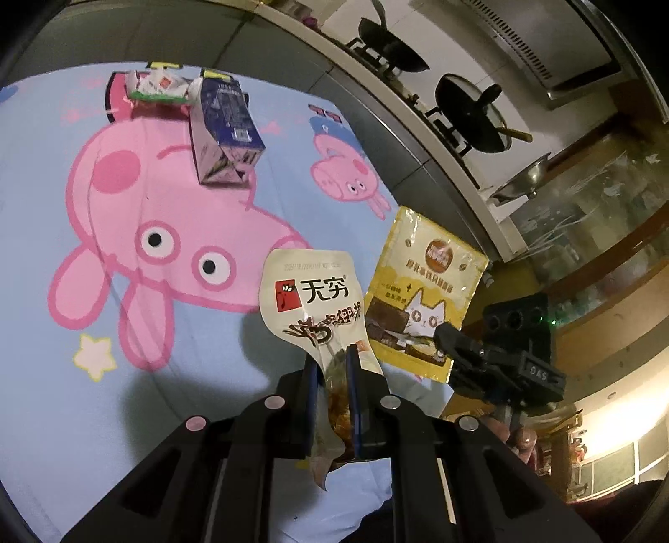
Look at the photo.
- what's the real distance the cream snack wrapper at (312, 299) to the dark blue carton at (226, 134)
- Approx. 5.9 inches.
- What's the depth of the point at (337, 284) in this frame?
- Approx. 5.3 inches.
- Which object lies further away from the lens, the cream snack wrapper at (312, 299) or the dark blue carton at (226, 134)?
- The dark blue carton.
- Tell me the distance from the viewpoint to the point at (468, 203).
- Approx. 23.7 inches.
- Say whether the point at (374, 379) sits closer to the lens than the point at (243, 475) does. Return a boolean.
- False
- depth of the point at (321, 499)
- Approx. 6.0 inches.
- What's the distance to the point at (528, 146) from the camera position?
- Approx. 30.6 inches.
